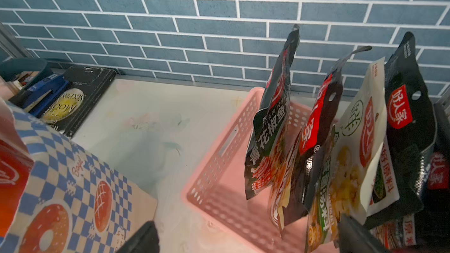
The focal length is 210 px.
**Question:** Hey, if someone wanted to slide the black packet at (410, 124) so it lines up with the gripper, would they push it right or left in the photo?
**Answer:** left

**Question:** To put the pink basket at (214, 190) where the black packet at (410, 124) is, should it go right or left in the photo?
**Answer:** right

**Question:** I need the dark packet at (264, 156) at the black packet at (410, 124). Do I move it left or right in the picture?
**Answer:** right

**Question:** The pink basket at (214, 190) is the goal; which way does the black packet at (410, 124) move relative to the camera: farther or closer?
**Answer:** farther

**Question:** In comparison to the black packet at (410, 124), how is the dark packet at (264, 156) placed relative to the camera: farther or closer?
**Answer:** farther

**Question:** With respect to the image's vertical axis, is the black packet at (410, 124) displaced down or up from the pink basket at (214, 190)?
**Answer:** up

